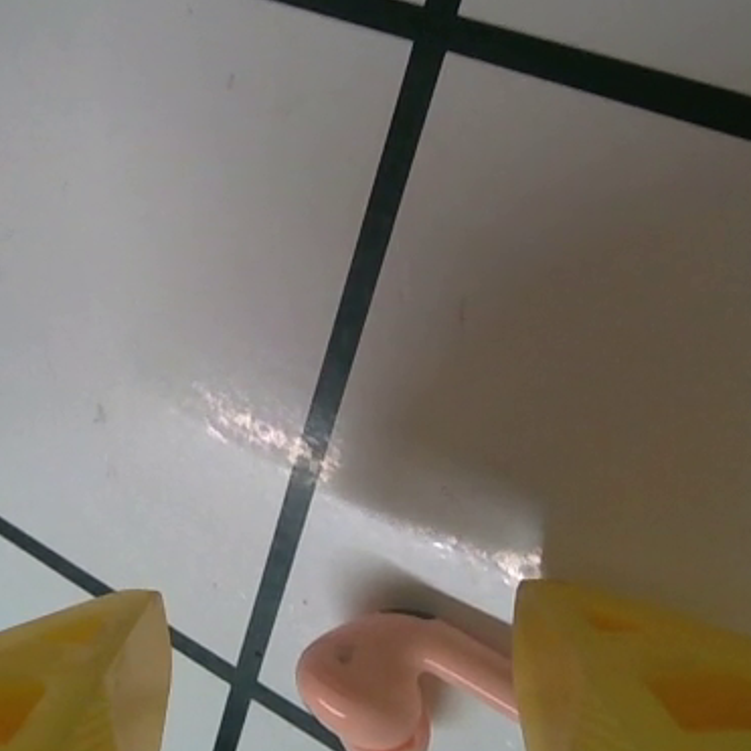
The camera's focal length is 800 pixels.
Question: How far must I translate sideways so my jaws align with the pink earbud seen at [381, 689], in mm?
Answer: 6 millimetres to the right

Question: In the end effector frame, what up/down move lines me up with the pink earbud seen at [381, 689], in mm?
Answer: 13 millimetres down

